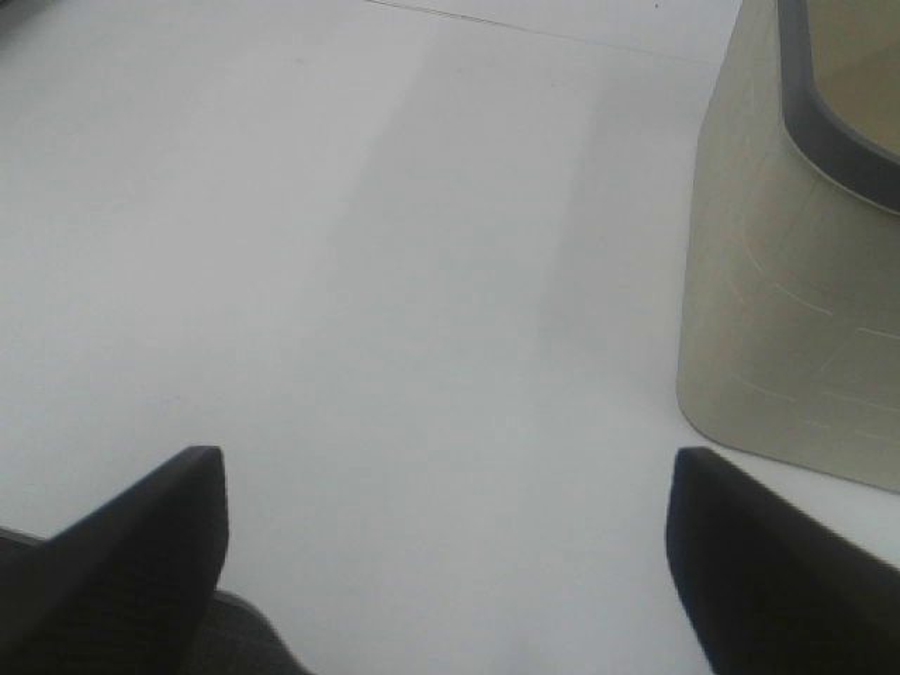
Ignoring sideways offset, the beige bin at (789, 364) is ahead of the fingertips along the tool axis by 19.6 cm.
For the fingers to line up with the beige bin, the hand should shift 16.2 cm to the right.
